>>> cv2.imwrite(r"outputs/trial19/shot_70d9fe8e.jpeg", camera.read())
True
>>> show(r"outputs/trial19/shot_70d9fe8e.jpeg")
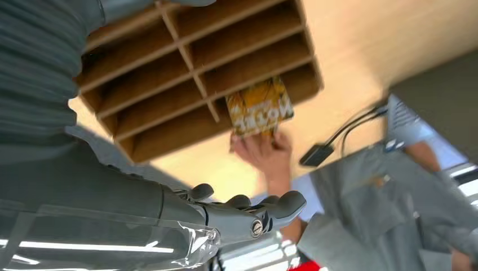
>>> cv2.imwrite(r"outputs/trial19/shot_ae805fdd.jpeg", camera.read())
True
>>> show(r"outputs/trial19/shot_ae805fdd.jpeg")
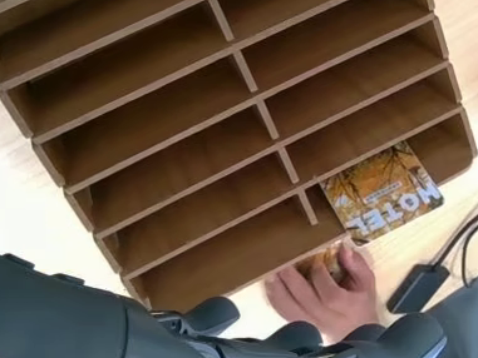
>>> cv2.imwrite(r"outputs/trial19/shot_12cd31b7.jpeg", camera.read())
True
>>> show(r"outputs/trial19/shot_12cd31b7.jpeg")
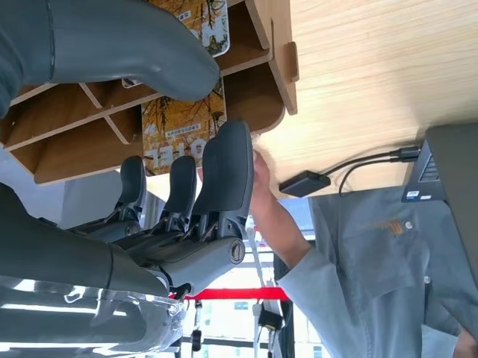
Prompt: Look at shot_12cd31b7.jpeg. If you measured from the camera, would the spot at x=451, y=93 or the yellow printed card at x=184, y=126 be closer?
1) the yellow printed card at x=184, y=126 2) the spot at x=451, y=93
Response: 1

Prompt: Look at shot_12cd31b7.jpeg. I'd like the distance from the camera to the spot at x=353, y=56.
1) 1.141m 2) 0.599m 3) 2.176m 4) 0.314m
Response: 4

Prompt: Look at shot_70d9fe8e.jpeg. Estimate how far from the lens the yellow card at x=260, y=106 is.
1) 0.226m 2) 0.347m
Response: 1

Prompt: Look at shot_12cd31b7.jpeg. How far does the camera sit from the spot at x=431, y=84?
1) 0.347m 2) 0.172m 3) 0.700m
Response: 1

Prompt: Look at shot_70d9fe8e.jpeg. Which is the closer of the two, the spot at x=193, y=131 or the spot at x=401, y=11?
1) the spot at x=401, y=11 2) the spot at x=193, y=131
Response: 2

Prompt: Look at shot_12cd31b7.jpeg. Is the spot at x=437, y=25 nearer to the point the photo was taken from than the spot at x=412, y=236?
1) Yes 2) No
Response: 1

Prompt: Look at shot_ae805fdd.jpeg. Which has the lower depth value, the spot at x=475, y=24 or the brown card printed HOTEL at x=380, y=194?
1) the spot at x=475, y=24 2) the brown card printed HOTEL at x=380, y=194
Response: 2

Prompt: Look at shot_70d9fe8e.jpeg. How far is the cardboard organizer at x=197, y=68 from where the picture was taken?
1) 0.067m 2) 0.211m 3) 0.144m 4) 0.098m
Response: 2

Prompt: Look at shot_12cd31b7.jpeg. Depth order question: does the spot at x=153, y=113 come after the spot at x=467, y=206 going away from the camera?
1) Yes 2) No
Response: 2

